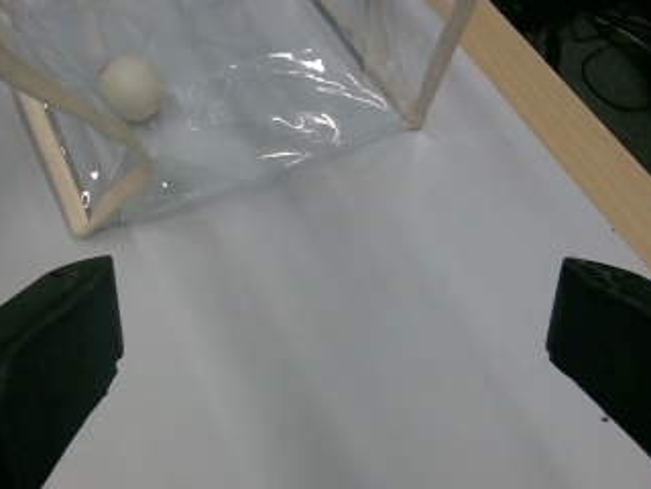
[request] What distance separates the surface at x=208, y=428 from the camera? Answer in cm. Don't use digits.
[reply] Twenty-two centimetres.
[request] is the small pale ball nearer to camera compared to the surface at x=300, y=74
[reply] Yes.
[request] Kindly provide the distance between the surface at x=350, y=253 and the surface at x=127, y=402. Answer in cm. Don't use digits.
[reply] Fifteen centimetres.
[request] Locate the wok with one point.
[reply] Can't see any wok.
